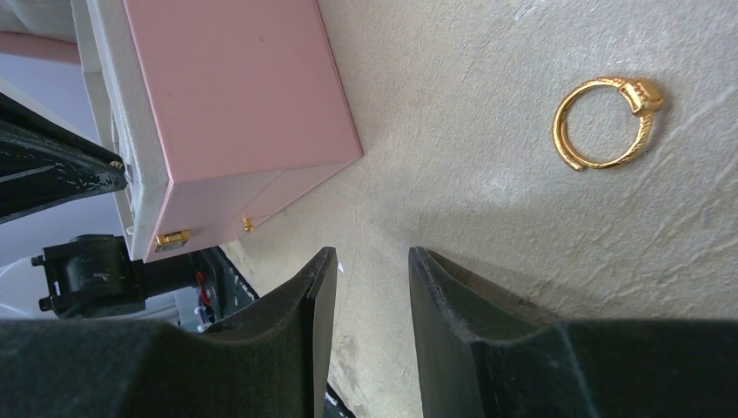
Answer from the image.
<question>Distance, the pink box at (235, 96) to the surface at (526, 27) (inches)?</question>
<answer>4.0 in</answer>
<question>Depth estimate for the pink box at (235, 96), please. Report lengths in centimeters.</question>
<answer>Somewhere near 14.0 cm.</answer>
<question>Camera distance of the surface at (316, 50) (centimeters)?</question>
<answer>The depth is 16.6 cm.</answer>
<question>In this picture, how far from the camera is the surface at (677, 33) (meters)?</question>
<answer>0.075 m, roughly.</answer>
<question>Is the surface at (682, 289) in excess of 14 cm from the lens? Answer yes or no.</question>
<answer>no</answer>
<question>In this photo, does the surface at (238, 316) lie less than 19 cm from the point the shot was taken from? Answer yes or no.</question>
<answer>yes</answer>
